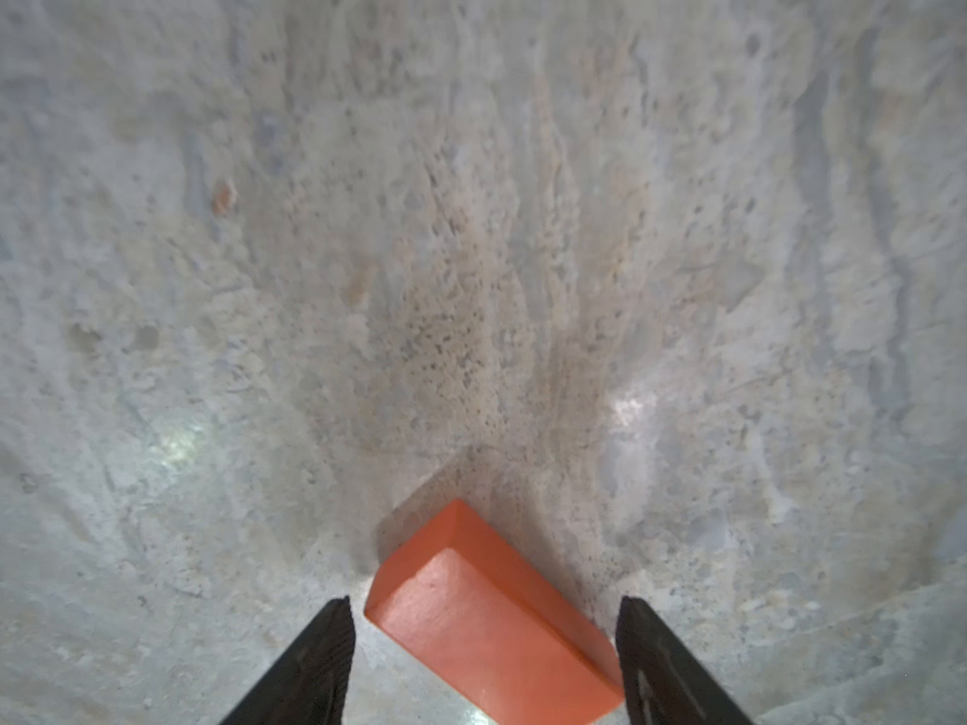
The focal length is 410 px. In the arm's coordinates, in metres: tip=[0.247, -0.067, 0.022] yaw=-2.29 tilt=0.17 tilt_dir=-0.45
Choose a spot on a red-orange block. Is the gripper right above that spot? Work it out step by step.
Red-orange block: pixel (474, 633)
Going straight down, the gripper lands at: (476, 625)
Error right in the image: about 0.000 m
Error up in the image: about 0.001 m
Image right, in the arm's axes = (cos(yaw), sin(yaw)) = (cos(-2.29), sin(-2.29)) = (-0.659, -0.752)
Image up, in the arm's axes = (-sin(yaw), cos(yaw)) = (0.752, -0.659)
Move = error right * image right + error up * image up = 0.000 * (-0.659, -0.752) + 0.001 * (0.752, -0.659) = (0.001, -0.001) m
Goal = tip + move = (0.247, -0.067) + (0.001, -0.001) = (0.248, -0.068) m
Distance to move = sqrt(0.001^2 + (-0.001)^2) = 0.001 m
Lined up (within 0.02 m)? 0.001 < 0.02, so yes
